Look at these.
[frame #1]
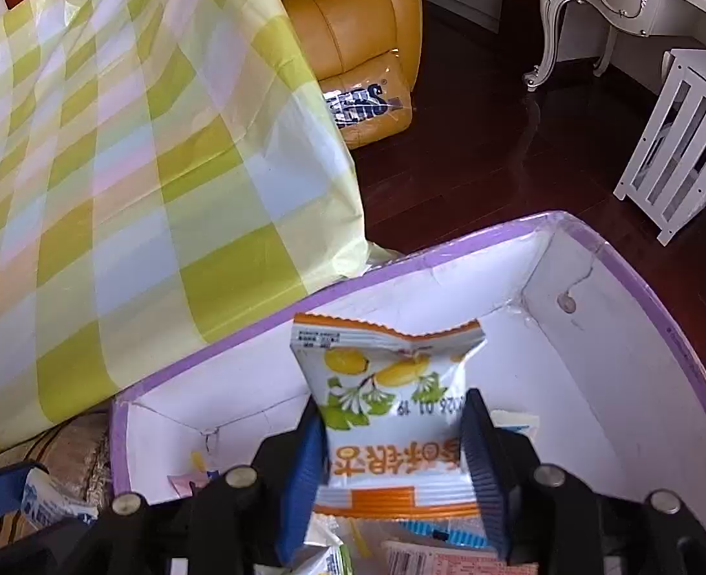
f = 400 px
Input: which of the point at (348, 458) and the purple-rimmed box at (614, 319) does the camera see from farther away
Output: the purple-rimmed box at (614, 319)
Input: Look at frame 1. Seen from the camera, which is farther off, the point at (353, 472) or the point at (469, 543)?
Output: the point at (469, 543)
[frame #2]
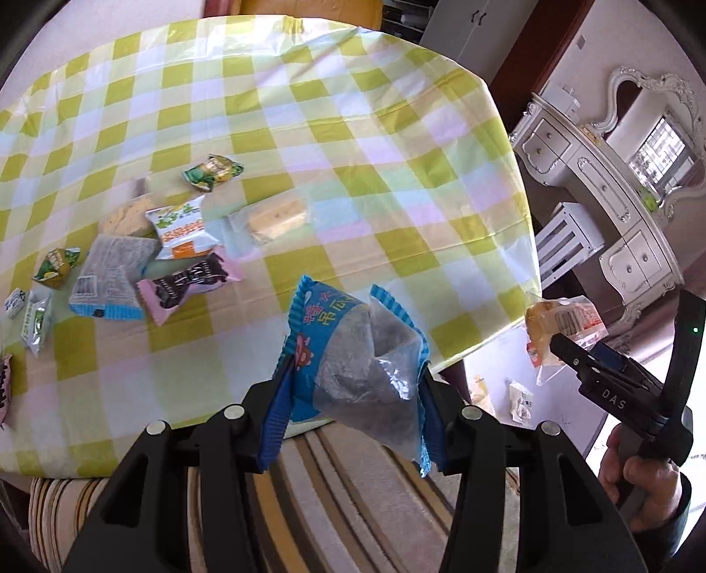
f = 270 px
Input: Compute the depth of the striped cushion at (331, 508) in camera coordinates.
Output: around 11.4 centimeters
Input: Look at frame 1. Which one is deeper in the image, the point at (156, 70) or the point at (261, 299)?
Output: the point at (156, 70)
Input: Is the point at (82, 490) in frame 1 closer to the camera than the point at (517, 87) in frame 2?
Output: yes
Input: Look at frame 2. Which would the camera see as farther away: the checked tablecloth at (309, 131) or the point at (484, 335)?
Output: the checked tablecloth at (309, 131)
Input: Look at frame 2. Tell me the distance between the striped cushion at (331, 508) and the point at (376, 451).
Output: around 4.9 centimeters
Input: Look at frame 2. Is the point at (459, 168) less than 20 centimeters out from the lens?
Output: no
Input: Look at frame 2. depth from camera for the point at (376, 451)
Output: around 15.0 centimeters
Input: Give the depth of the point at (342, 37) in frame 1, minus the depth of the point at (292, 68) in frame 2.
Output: 44.2 centimeters
